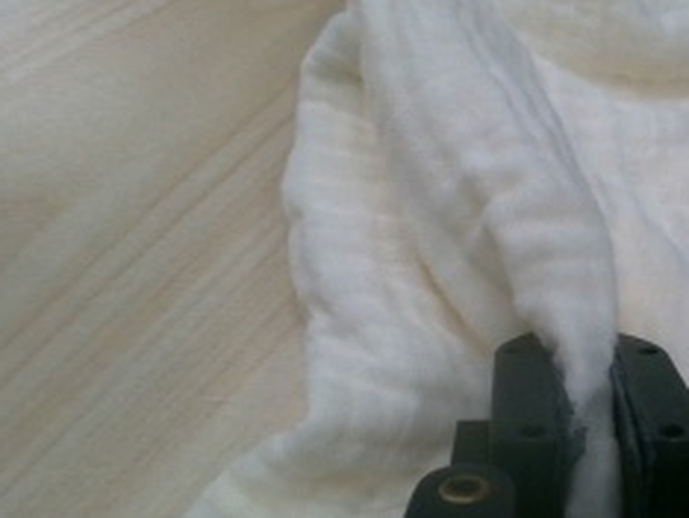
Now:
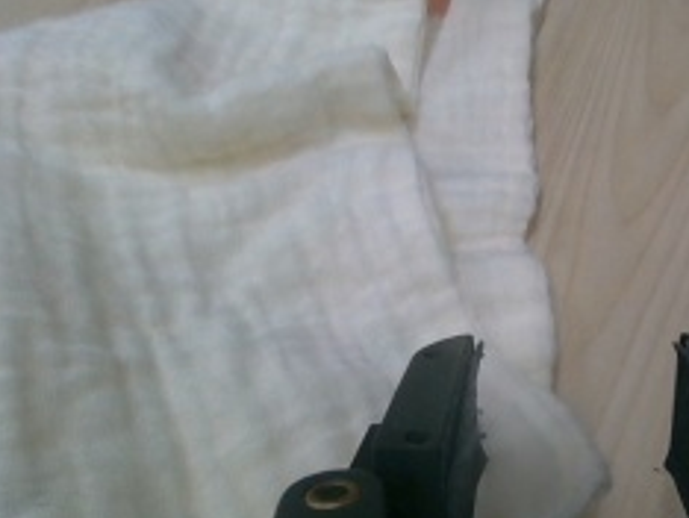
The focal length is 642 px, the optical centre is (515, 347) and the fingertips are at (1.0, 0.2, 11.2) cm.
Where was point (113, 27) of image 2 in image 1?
out of view
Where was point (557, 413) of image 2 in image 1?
out of view
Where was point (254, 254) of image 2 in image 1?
[682, 181]
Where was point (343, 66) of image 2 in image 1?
out of view
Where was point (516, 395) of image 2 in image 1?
out of view
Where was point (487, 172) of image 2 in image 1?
out of view
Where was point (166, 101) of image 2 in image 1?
[630, 10]
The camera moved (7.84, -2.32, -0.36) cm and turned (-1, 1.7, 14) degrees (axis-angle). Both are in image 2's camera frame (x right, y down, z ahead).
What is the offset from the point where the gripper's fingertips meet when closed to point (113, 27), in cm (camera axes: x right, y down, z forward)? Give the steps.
Match in image 1: out of view, so can't triangulate
Depth ≈ 16.2 cm
Right of the camera ≈ -10.3 cm
Down from the camera ≈ -8.2 cm
Offset = (right, down, depth) − fingertips = (-10.3, -8.2, 16.2) − (1.0, 0.2, 11.2) = (-11.3, -8.4, 5.0) cm
Would the fingertips close on that exact spot? no
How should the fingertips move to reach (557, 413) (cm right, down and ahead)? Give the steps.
Match in image 1: out of view, so can't triangulate
Depth ≈ 11.0 cm
Right of the camera = (x − centre x) × depth / focal length = (557 − 515) × 11.0 / 642 = 0.7 cm
Down from the camera = (y − centre y) × depth / focal length = (413 − 347) × 11.0 / 642 = 1.1 cm
Offset = (right, down, depth) − fingertips = (0.7, 1.1, 11.0) − (1.0, 0.2, 11.2) = (-0.3, 0.9, -0.2) cm
Would the fingertips close on that exact spot? yes
